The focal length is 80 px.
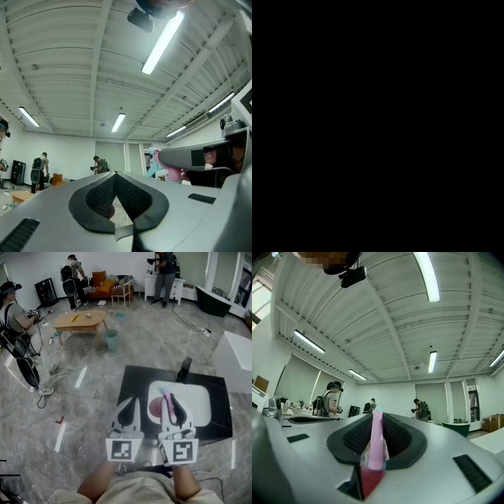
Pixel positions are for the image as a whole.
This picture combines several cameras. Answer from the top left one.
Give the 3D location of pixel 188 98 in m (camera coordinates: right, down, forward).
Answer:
(2.040, -0.905, 2.318)

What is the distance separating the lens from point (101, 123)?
2.565 metres

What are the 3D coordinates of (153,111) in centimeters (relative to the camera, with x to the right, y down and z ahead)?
(89.7, -47.5, 260.7)

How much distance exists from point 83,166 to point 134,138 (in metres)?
3.021

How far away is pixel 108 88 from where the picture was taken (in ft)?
6.004

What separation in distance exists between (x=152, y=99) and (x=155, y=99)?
101 millimetres

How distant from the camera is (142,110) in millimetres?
2709

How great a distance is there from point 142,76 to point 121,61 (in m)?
0.567

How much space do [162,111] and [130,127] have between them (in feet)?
5.028

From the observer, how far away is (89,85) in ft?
5.478

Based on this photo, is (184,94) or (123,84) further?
(184,94)

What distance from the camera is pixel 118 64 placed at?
1.374m

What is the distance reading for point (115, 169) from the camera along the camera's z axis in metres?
3.706

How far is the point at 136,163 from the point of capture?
4238 millimetres

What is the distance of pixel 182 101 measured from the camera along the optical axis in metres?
2.444

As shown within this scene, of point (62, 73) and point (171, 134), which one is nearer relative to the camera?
point (62, 73)

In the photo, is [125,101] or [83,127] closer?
[125,101]
